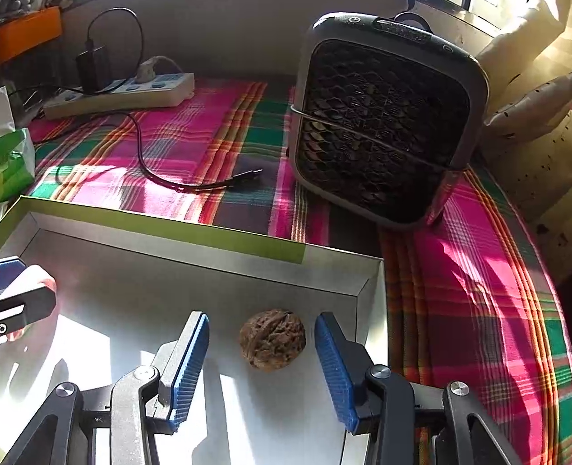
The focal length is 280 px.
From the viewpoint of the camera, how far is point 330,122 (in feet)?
0.51

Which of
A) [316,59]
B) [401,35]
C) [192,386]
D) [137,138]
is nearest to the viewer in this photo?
[192,386]

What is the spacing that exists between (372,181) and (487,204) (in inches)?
7.42

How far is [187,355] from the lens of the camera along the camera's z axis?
0.278ft

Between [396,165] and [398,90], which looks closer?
[398,90]

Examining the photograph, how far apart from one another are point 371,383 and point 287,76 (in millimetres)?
465

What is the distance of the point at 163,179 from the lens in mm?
204

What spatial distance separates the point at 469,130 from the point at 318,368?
0.15 meters

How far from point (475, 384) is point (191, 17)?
585 mm

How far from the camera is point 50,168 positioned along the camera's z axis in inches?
8.22

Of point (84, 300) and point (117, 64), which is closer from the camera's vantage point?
point (84, 300)

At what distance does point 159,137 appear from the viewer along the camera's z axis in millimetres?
249

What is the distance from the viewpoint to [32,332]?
0.342 ft

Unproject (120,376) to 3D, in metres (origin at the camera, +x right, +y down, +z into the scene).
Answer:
(-0.079, 0.070, 0.104)

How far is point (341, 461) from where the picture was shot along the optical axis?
9.1 centimetres

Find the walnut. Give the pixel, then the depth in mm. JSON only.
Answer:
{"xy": [273, 338], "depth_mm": 109}

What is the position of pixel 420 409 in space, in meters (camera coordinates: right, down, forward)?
(0.042, 0.052, 0.064)

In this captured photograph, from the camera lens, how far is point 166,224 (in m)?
0.13
